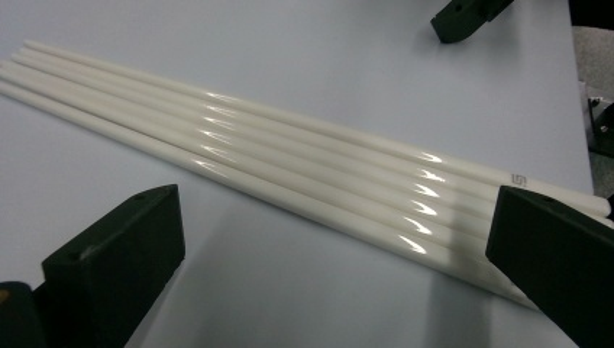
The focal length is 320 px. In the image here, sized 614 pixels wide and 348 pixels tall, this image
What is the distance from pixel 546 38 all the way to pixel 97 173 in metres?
0.221

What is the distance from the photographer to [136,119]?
12.5cm

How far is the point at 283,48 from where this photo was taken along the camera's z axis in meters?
0.154

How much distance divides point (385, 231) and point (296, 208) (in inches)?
1.23

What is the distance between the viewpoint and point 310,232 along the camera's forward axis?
0.108 metres

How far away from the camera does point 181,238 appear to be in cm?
8.4

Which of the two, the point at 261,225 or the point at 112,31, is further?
the point at 112,31

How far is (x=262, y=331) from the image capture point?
93 mm

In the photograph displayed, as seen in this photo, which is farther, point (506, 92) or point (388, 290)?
point (506, 92)

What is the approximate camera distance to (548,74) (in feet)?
0.493

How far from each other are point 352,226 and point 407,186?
2.5 centimetres

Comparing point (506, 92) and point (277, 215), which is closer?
point (277, 215)

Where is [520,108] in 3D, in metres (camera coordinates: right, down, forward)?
(0.095, -0.030, 0.139)

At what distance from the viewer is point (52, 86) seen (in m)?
0.133

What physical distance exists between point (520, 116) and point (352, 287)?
0.107 m

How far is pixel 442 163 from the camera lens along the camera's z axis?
117 mm

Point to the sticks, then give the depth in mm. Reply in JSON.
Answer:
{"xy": [290, 152], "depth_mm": 118}

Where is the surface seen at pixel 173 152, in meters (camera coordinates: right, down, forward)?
(-0.052, -0.008, 0.121)
